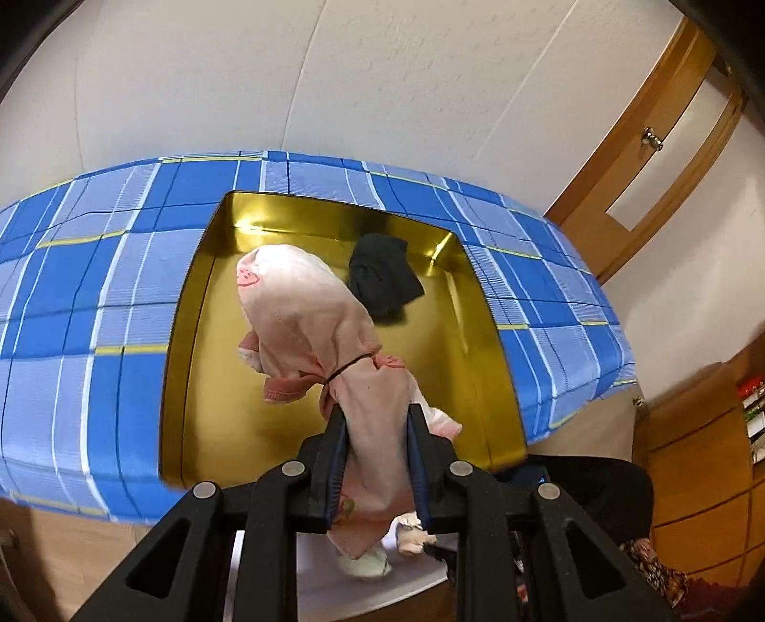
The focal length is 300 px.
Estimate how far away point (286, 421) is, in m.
0.21
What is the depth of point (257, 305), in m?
0.11
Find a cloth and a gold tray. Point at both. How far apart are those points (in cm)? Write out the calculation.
Cloth: at (383, 282), depth ~ 27.6 cm
Gold tray: at (221, 435), depth ~ 18.8 cm
Difference across the image ~ 17.4 cm
Depth difference = 27.6 - 18.8 = 8.8 cm
Total distance = sqrt(difference across the image**2 + depth difference**2) = sqrt(17.4**2 + 8.8**2) = 19.5 cm
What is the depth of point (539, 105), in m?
0.43
